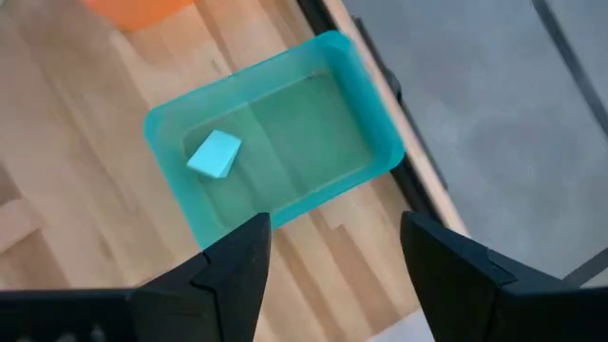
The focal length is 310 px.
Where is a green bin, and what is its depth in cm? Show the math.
Pixel: (366, 80)
Edge pixels: (171, 189), (377, 91)
Size in the image = √((377 − 171)² + (189 − 91)²) = 228 px
Actual size ≈ 18.9 cm
Distance = focal length × actual size / size in the image = 310 × 18.9 / 228 = 25.7 cm
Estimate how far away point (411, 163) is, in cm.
32.4
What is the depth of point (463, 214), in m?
1.250
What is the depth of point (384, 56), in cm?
124.2
